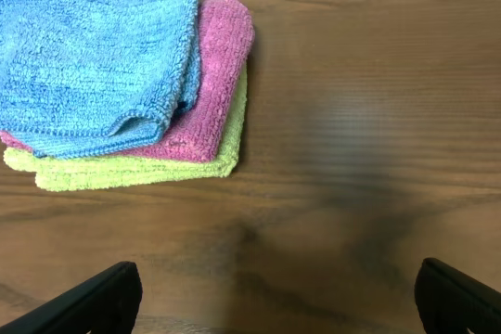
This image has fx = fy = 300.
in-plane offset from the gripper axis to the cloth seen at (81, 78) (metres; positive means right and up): -0.11, 0.04
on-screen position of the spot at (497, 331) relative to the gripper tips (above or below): below
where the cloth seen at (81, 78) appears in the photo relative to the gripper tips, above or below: above
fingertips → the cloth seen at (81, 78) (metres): 0.16
